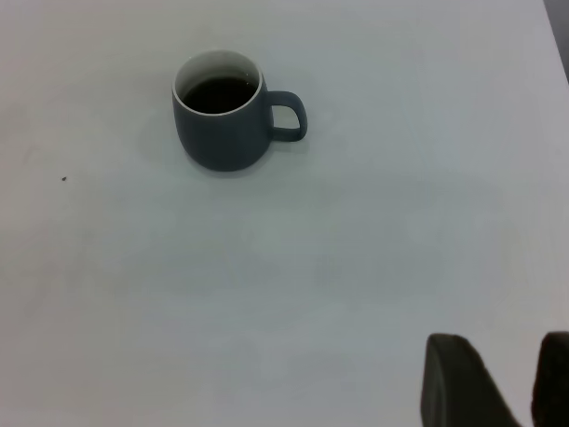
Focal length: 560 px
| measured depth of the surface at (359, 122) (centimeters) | 62.5 |
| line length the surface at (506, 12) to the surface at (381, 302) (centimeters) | 43.2 |
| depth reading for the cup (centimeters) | 52.2 |
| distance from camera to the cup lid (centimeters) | not in the image |
